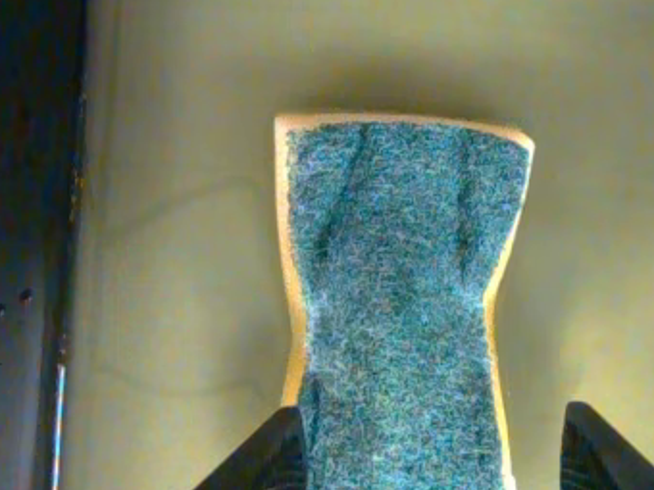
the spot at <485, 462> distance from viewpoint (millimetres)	128
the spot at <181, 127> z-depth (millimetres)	152
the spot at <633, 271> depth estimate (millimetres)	146
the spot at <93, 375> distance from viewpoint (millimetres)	160
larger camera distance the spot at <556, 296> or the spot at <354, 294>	spot at <556, 296>
